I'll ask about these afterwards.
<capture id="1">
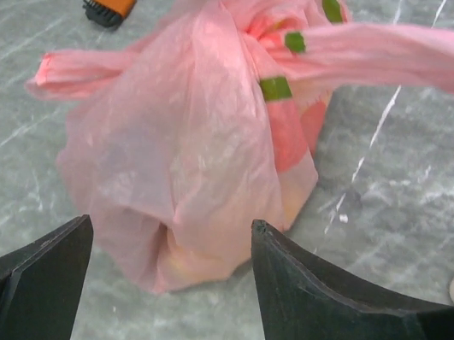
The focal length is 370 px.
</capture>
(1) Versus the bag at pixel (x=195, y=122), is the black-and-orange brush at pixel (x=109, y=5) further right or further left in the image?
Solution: Left
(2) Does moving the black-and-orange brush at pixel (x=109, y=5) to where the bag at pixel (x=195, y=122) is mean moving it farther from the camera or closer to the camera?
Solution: Closer
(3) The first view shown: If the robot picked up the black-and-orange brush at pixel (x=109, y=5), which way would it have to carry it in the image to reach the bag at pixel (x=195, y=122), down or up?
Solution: Down
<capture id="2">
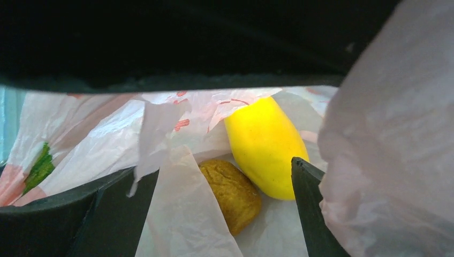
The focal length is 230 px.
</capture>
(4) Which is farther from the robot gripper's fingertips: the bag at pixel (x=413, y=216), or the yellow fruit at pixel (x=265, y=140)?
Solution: The bag
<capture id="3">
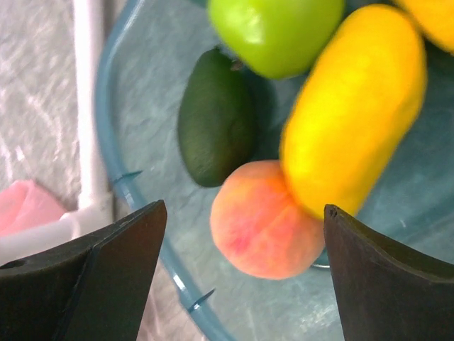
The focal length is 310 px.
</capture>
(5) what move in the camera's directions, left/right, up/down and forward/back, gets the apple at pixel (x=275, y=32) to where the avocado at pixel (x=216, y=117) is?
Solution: Left by 3.6 cm, down by 3.8 cm, forward by 4.3 cm
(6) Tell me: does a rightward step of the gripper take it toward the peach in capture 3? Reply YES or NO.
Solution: YES
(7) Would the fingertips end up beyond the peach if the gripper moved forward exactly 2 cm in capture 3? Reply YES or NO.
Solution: YES
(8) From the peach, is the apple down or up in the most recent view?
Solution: Up
